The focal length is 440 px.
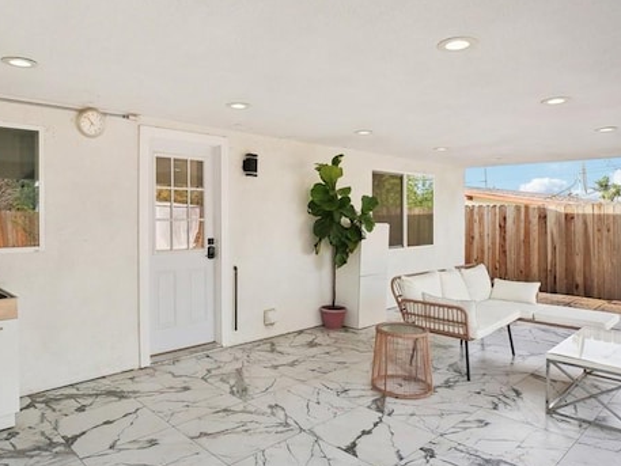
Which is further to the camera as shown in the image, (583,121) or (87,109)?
(583,121)

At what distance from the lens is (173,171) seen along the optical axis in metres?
4.33

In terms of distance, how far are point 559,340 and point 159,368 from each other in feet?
14.3

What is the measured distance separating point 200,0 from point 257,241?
3.36 meters

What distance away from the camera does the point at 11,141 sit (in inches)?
125

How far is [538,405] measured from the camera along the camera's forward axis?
3.54 m

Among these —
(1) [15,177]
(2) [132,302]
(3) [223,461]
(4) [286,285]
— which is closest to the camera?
(3) [223,461]

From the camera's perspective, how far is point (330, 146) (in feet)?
18.8

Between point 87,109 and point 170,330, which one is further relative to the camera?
point 170,330

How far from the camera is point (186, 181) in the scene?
4.46 meters

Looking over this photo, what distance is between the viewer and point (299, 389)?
3665 mm

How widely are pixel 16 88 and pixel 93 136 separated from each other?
2.35 ft

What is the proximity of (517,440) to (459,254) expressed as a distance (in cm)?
569

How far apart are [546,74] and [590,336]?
2.35m

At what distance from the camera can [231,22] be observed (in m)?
2.01

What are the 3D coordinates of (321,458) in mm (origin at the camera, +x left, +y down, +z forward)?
(-52, 1311, 2647)

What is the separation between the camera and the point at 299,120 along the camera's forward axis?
4.18 meters

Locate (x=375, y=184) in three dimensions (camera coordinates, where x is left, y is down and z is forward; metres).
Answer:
(-0.93, -0.72, 6.61)

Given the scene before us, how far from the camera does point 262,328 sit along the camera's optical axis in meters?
5.07

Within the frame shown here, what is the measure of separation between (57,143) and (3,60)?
108cm

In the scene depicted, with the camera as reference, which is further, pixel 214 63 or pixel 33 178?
pixel 33 178

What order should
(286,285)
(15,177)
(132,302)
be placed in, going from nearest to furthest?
(15,177)
(132,302)
(286,285)

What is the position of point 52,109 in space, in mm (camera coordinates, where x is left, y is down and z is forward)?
(2085, -997, 3347)
